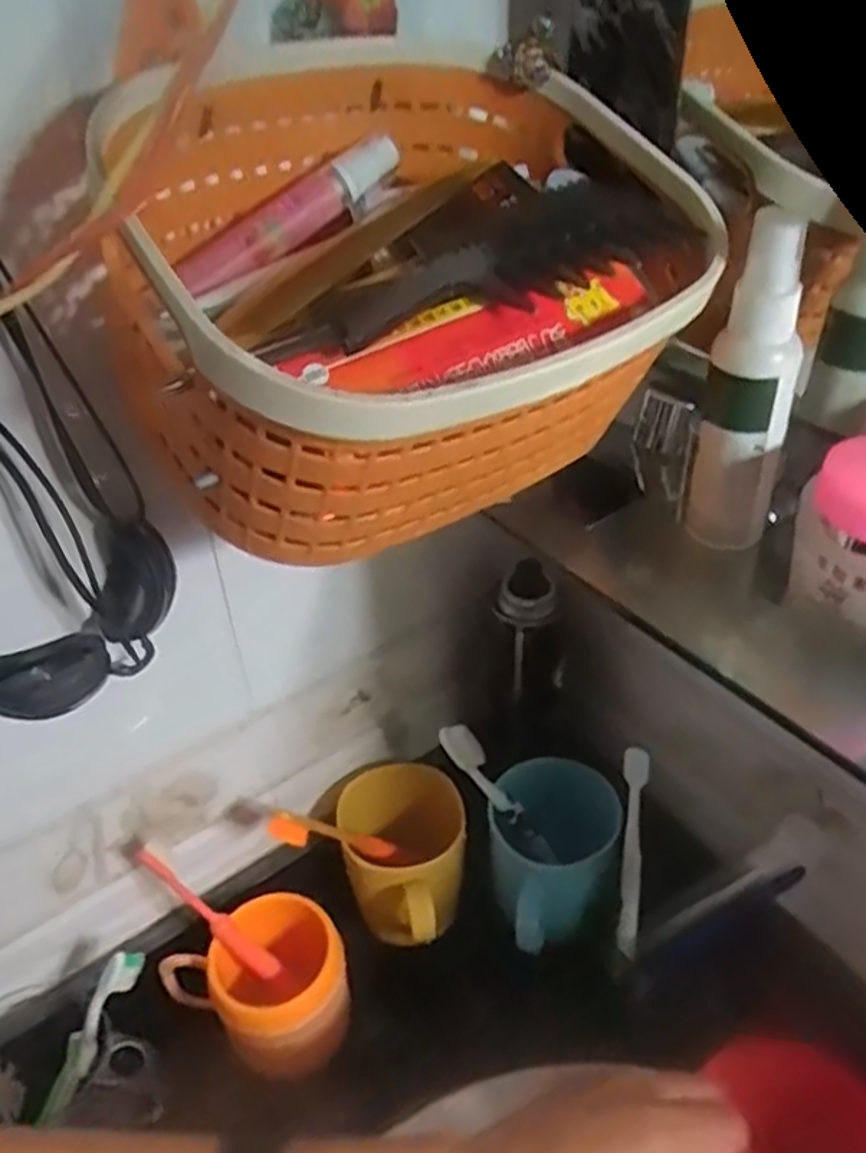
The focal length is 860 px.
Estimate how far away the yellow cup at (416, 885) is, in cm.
58.0
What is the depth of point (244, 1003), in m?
0.486
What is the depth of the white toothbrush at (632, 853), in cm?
52.5
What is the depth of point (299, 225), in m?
0.342
